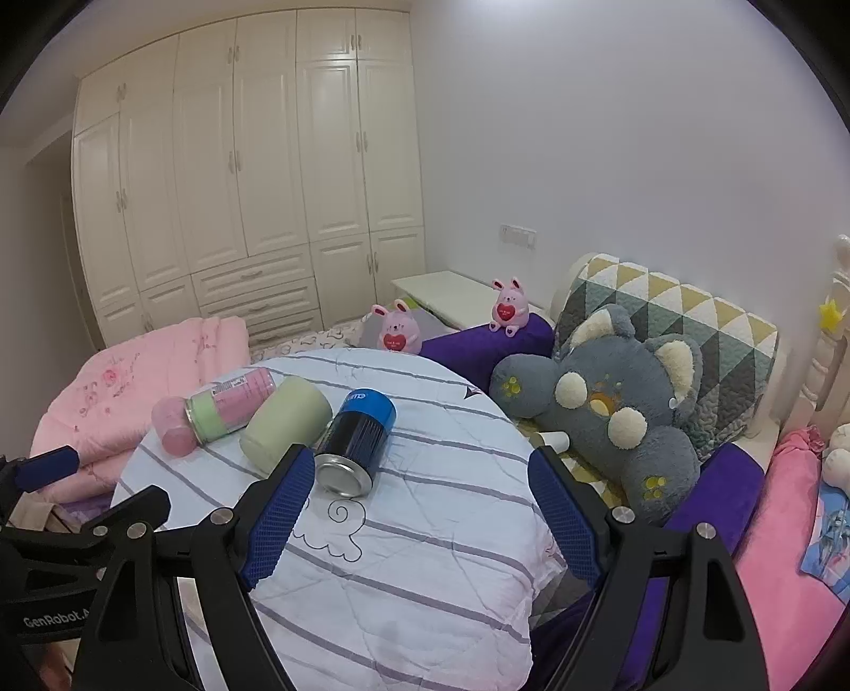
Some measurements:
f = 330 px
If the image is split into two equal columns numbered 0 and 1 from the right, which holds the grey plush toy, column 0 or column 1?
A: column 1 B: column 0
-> B
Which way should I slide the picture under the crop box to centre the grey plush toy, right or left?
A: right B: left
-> B
